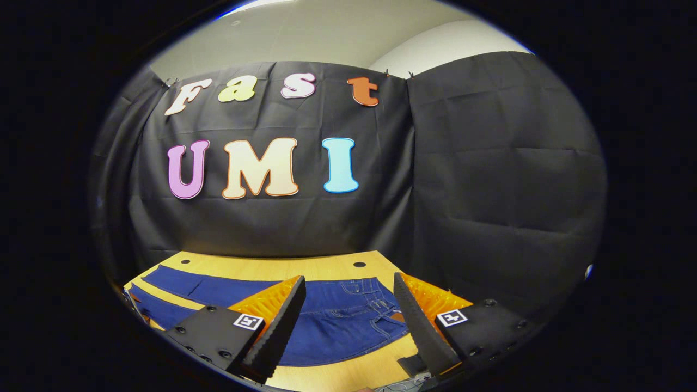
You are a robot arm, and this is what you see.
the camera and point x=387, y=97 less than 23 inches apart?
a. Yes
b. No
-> b
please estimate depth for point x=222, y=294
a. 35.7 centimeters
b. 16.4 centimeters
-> a
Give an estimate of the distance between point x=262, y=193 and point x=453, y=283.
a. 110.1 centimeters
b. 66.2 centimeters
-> a
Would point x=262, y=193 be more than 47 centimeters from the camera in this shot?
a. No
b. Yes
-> b
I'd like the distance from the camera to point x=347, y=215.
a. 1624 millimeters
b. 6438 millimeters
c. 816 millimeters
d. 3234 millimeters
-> c
